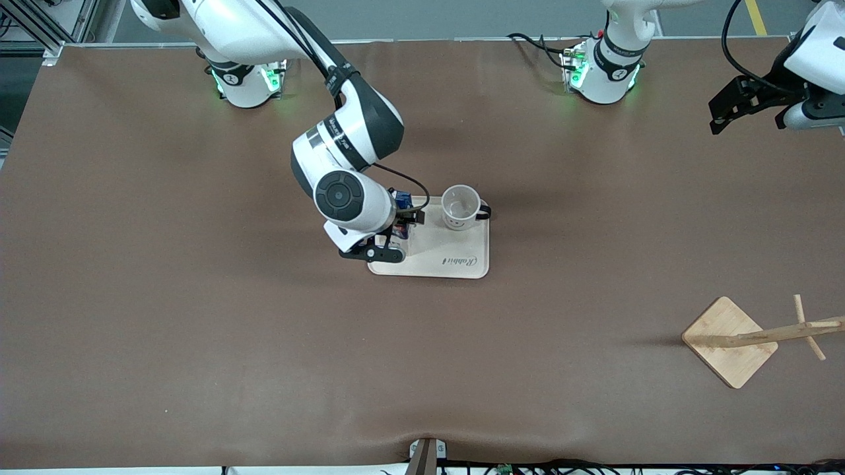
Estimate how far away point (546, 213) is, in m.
1.15
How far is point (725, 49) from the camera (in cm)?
133.4
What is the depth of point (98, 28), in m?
2.44
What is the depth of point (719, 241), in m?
1.11
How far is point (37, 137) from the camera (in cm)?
126.9
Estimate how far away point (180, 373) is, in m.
1.02
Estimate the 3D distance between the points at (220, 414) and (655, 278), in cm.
108.5
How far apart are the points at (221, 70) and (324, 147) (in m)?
0.72
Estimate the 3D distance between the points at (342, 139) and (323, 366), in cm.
61.2
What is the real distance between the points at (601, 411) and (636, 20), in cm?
88.9
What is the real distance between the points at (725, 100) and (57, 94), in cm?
169.0
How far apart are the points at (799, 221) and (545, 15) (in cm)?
179.9
